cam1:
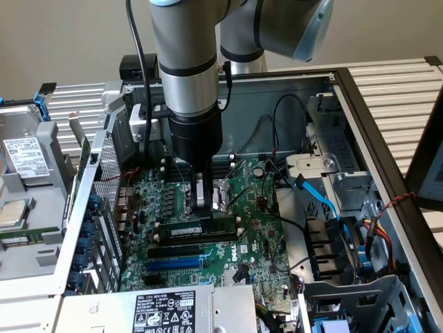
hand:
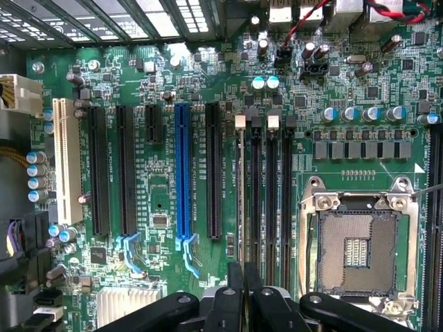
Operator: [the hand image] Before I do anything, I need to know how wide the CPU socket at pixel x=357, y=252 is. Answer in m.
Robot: 0.050
